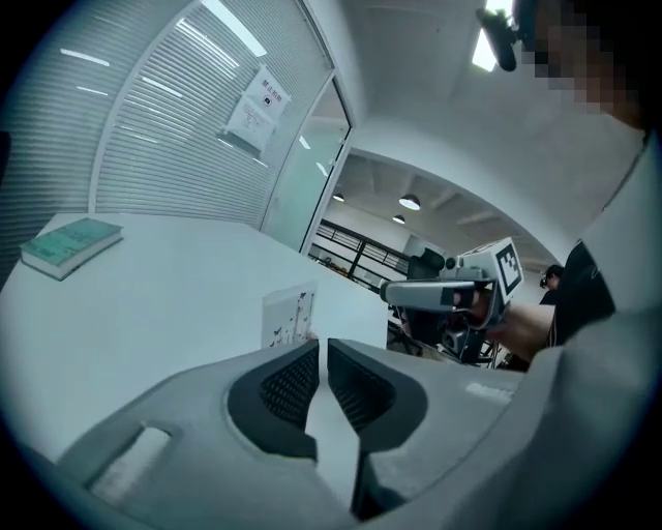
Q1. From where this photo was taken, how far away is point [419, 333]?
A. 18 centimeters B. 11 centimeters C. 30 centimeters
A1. A.

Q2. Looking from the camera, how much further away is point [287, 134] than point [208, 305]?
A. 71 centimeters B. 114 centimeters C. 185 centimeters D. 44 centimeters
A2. A.

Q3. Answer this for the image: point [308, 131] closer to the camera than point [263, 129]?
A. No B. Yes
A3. A.

